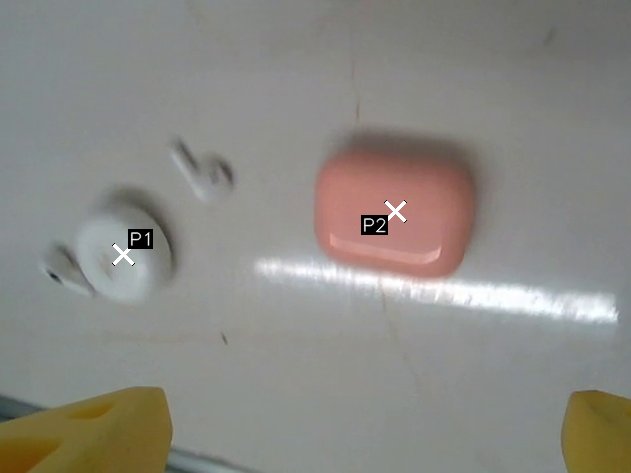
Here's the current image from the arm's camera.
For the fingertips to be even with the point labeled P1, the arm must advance 0.137 m.
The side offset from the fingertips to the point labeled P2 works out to 0.011 m right.
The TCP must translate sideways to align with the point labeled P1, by 0.115 m left.
